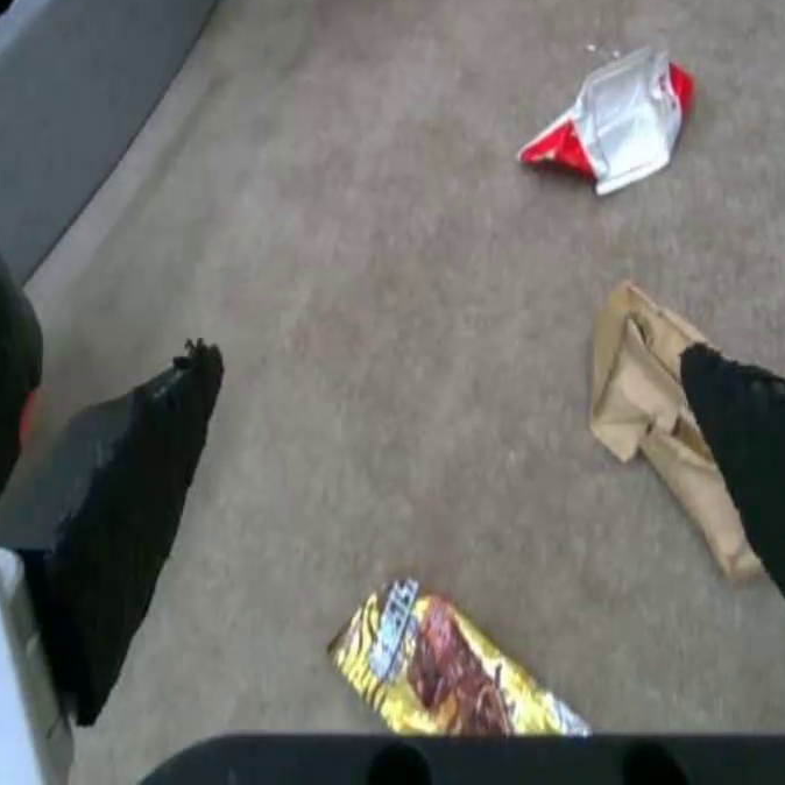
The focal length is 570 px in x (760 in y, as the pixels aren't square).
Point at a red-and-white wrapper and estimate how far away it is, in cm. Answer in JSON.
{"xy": [615, 122], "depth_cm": 50.3}
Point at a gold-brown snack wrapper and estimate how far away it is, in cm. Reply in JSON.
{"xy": [443, 667], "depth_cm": 37.0}
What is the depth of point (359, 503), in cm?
45.5
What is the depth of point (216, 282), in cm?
63.9
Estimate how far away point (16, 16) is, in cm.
71.4
